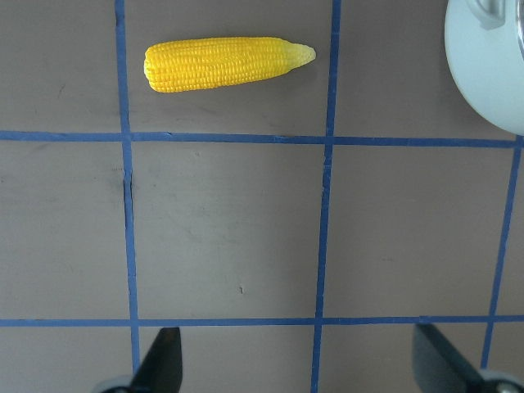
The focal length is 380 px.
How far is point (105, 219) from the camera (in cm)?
45.9
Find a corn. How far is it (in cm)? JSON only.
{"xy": [208, 63], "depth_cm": 39.0}
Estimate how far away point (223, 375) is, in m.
0.51
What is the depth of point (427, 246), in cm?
49.0
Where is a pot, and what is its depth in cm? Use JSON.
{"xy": [483, 29], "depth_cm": 34.4}
